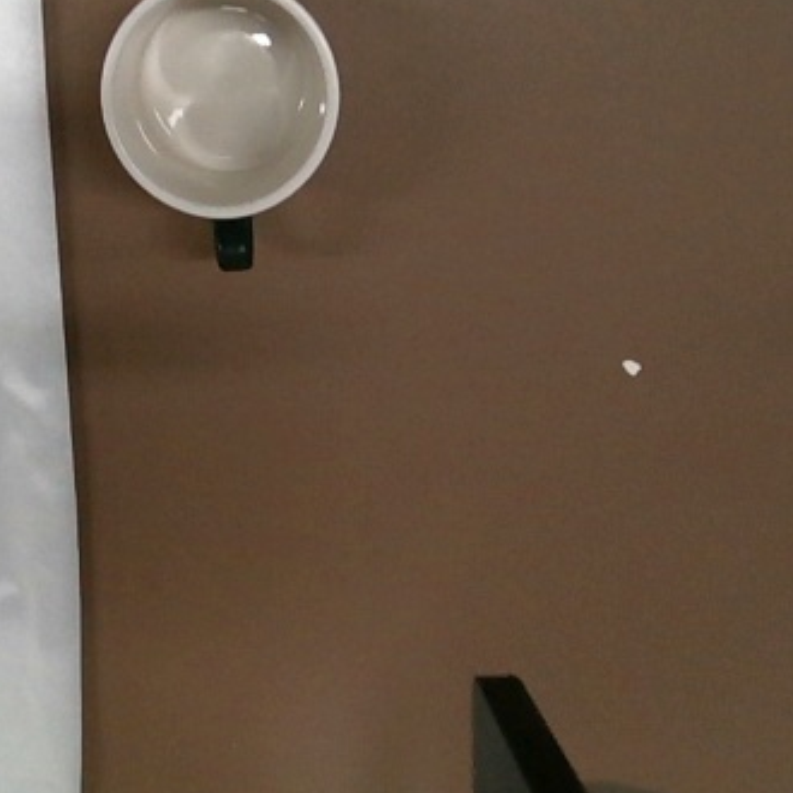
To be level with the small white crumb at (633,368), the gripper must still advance 335 millimetres.
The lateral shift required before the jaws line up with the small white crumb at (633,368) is 212 millimetres right.
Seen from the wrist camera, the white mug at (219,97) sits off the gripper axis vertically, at 150 millimetres up.
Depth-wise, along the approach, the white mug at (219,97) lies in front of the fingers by 304 millimetres.
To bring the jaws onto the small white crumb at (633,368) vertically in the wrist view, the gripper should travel 13 millimetres up.
